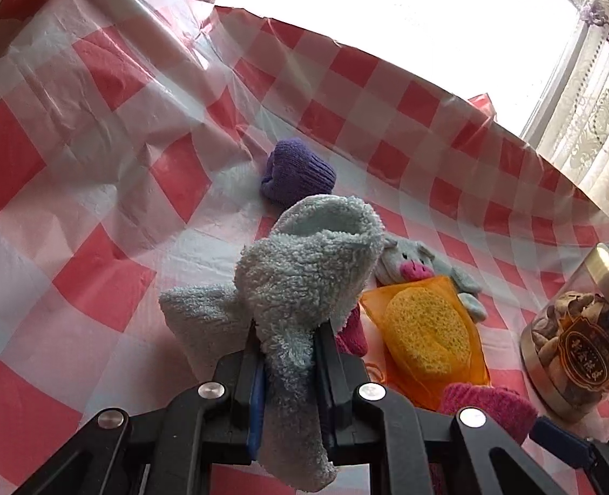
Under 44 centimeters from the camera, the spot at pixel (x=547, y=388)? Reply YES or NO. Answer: YES
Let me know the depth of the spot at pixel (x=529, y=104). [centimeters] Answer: ~48.5 centimeters
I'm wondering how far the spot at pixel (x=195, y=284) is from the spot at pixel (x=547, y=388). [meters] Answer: ~0.329 meters
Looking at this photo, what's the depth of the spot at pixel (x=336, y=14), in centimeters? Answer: ~42.6 centimeters
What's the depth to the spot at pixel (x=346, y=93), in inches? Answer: ~16.9 inches
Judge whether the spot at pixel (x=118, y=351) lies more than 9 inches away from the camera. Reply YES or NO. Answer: NO
